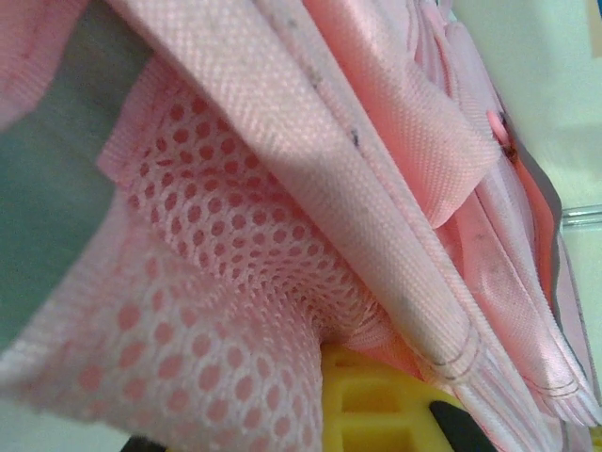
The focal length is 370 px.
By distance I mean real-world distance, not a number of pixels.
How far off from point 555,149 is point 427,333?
2.309ft

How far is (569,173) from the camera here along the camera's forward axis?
67.4 cm

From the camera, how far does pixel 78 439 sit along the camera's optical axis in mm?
127

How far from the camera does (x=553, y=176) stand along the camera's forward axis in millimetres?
691

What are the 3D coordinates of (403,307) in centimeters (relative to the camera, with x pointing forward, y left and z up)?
(7.2, -2.0, -1.6)

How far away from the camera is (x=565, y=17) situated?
0.43m

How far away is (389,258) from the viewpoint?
6.7 cm

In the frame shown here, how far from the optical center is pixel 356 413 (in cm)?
6.1

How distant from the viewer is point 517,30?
45.6 centimetres

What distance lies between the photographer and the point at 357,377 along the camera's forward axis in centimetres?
7.3

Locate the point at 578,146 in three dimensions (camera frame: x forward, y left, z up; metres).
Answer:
(0.608, -0.461, 0.131)

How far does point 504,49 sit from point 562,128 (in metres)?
0.19

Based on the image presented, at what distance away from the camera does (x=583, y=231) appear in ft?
2.43

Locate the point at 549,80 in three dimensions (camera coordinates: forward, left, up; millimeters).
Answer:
(510, -346, 202)

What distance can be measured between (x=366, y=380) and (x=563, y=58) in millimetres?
577

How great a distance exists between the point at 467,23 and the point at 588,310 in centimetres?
57.1
